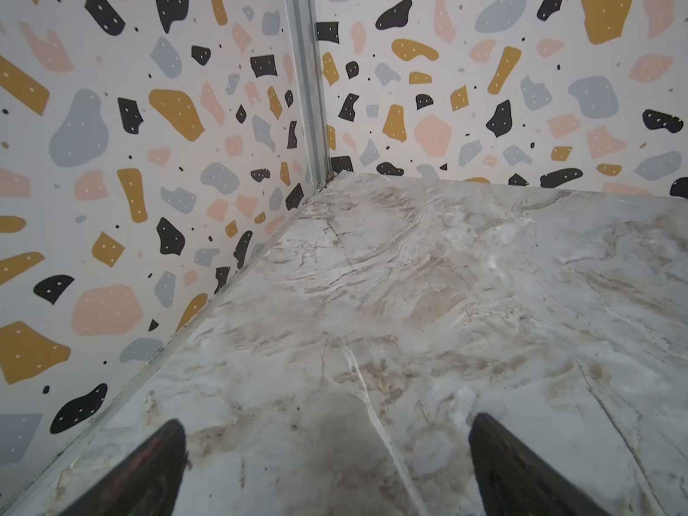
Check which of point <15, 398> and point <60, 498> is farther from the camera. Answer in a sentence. Point <15, 398> is farther.
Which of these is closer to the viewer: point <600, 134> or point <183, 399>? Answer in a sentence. Pretty sure it's point <183, 399>.
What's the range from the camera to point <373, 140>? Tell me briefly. About 0.520 m from the camera.
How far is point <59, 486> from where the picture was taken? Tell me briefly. Maybe 0.183 m.
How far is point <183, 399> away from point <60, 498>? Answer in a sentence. The distance is about 0.089 m.
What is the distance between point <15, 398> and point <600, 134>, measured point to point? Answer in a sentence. They're about 0.665 m apart.
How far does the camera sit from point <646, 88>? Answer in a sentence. That's 0.360 m.
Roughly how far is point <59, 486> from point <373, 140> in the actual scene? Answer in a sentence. It's about 0.539 m.
